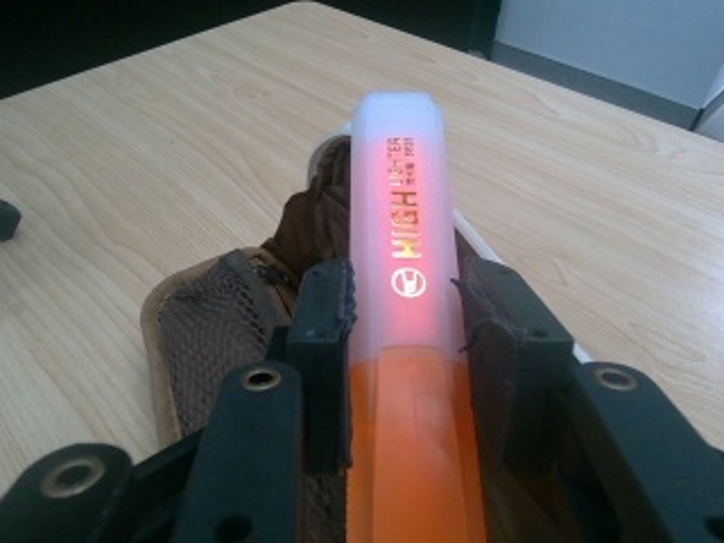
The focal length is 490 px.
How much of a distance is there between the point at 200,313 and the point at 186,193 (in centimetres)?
16.4

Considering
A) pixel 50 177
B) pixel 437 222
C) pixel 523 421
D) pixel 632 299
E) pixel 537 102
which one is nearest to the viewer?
pixel 523 421

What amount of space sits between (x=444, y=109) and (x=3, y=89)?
1.688 feet

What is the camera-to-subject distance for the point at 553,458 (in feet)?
0.248

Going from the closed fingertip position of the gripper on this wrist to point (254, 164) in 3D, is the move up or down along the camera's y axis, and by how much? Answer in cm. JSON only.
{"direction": "up", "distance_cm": 8.6}

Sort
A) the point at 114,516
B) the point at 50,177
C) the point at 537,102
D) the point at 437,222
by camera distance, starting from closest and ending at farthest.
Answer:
the point at 114,516
the point at 437,222
the point at 50,177
the point at 537,102

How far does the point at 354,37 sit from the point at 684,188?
360mm

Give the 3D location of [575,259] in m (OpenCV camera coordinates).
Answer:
(0.126, -0.007, 0.288)

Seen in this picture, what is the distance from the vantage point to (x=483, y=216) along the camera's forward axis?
0.317m

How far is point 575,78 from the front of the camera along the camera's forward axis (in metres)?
1.624

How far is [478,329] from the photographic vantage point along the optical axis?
3.22 inches

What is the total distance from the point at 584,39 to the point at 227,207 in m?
1.619

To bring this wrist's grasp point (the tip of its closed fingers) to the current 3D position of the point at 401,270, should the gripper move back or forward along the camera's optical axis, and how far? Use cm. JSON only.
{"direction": "back", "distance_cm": 2.2}

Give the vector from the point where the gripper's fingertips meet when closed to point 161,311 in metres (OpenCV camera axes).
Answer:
(-0.097, 0.011, 0.101)

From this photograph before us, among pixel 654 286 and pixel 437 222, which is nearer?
pixel 437 222

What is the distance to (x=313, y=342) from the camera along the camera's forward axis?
0.072 metres

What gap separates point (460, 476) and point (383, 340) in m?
0.024

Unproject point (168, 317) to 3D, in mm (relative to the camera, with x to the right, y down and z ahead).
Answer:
(-82, 20, 209)

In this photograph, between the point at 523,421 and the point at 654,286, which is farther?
the point at 654,286

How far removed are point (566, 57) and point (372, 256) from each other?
182.1 cm

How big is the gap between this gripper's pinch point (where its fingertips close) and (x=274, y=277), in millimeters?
118

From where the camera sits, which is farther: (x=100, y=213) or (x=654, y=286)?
(x=100, y=213)

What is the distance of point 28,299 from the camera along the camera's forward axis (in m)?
0.279

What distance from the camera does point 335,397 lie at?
0.074 metres

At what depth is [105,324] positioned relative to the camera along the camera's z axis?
0.867 feet

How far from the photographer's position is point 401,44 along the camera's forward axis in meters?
0.514

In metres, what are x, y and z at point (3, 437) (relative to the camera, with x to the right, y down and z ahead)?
(-0.162, 0.075, 0.221)
